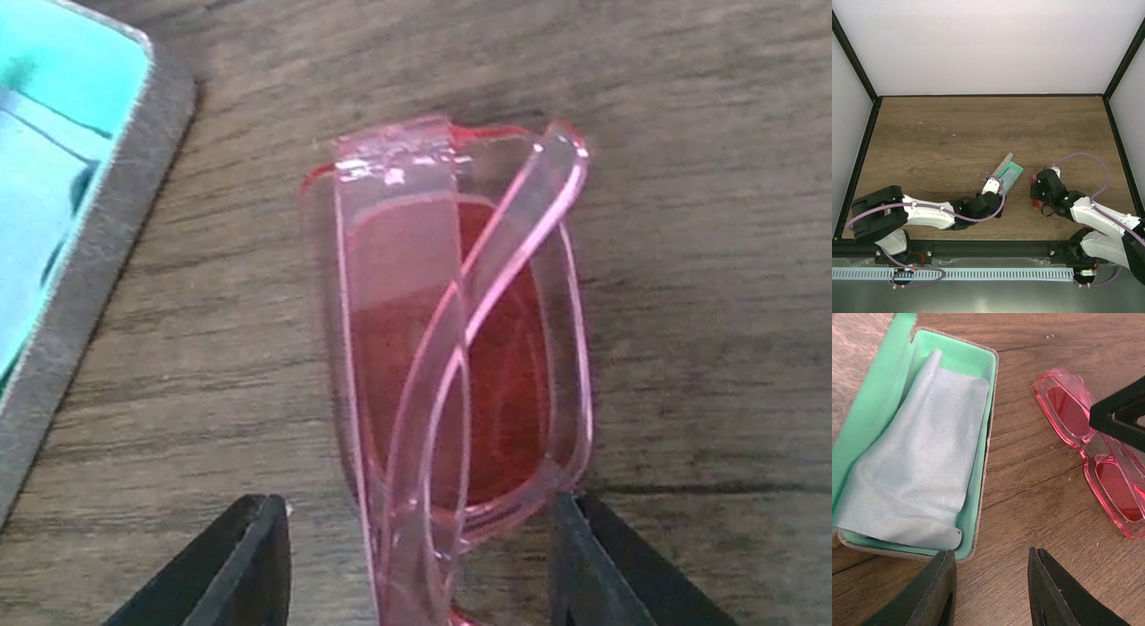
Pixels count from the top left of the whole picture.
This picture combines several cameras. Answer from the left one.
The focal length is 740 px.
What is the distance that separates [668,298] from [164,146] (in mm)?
98

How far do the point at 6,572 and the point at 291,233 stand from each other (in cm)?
9.2

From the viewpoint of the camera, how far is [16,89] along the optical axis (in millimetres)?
159

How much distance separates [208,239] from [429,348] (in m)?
0.054

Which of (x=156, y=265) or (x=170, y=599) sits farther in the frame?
(x=156, y=265)

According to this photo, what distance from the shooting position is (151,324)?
0.146m

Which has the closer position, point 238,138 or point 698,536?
point 698,536

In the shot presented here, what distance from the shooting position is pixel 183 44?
151 mm

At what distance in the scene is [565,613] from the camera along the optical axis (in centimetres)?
9.1

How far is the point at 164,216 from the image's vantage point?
0.485 ft

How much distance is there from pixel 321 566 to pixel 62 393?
6.5cm

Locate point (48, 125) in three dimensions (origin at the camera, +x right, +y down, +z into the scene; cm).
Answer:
(-8.0, -4.1, 15.6)

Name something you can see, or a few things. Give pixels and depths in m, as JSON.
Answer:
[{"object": "sunglasses", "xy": [457, 367], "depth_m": 0.118}, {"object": "open grey case", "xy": [49, 331], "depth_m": 0.137}]

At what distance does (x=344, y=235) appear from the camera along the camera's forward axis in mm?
127

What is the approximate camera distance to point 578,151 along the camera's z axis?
121 mm

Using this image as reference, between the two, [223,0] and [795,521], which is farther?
[223,0]

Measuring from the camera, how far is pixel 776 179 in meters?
0.112

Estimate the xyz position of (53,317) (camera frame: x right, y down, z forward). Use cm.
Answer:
(-6.8, 0.1, 13.6)
